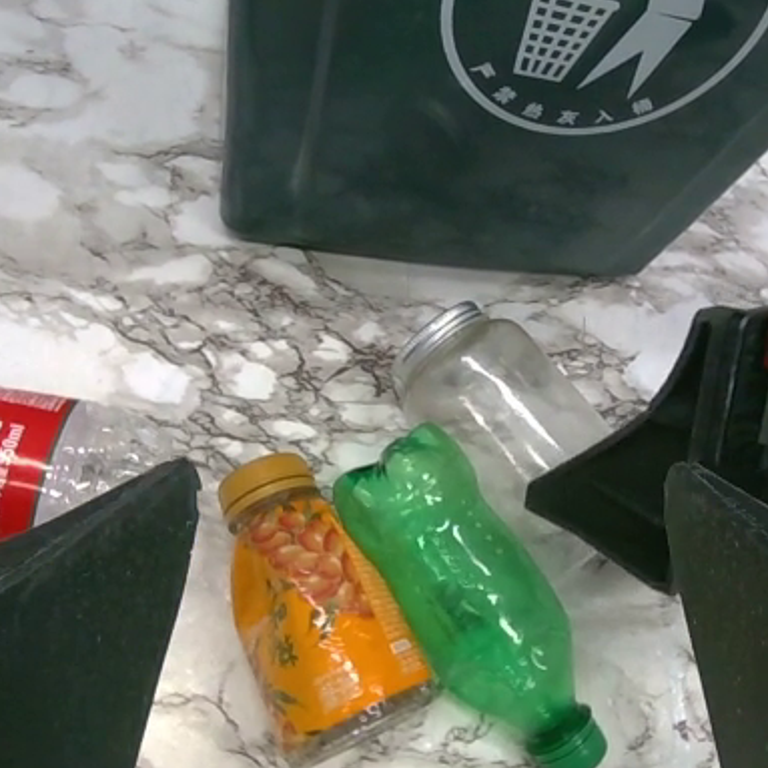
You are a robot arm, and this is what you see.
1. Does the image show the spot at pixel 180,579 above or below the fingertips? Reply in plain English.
In the image, the spot at pixel 180,579 is below the fingertips.
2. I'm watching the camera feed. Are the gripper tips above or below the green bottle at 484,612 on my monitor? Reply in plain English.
In the picture, the gripper tips are above the green bottle at 484,612.
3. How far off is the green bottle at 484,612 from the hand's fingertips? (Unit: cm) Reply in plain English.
From the end effector fingertips to the green bottle at 484,612 it is 18.2 cm.
